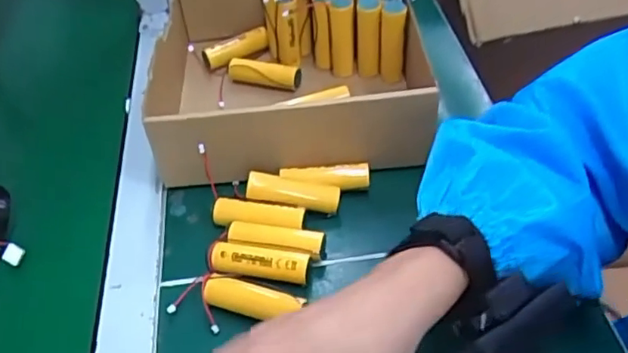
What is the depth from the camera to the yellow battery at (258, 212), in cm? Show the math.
Edge pixels: (212, 211), (305, 214)
Actual size across the view: about 7.1 cm
Size in pixels = sqrt((305 - 212)^2 + (214 - 211)^2) = 93 px
Focal length: about 570 px
Depth = focal length * actual size / size in pixels = 570 * 7.1 / 93 = 43.5 cm
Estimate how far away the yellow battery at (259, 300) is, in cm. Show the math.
Edge pixels: (203, 283), (298, 310)
Actual size across the view: about 6.8 cm
Size in pixels = sqrt((298 - 203)^2 + (310 - 283)^2) = 99 px
Depth = focal length * actual size / size in pixels = 570 * 6.8 / 99 = 39.2 cm
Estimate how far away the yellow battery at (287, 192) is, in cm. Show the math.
Edge pixels: (246, 184), (339, 201)
Actual size across the view: about 7.3 cm
Size in pixels = sqrt((339 - 246)^2 + (201 - 184)^2) = 95 px
Depth = focal length * actual size / size in pixels = 570 * 7.3 / 95 = 43.8 cm
